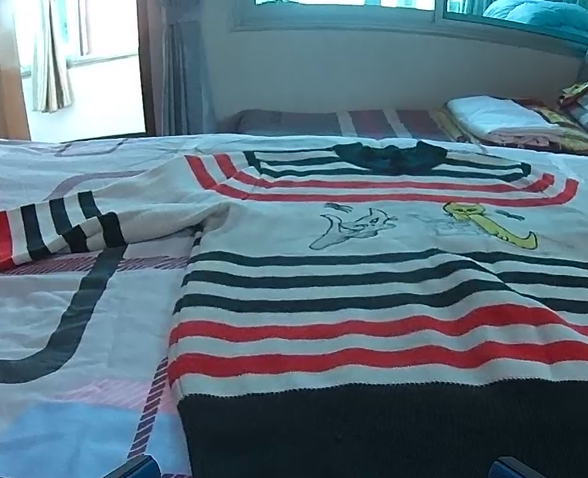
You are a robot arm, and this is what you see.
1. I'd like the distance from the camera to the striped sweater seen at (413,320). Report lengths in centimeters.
35.6 centimeters
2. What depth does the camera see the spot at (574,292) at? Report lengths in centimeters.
38.4 centimeters
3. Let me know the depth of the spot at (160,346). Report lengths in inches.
13.4 inches
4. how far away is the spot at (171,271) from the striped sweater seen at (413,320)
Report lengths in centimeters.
21.1 centimeters
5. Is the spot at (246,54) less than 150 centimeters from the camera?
No
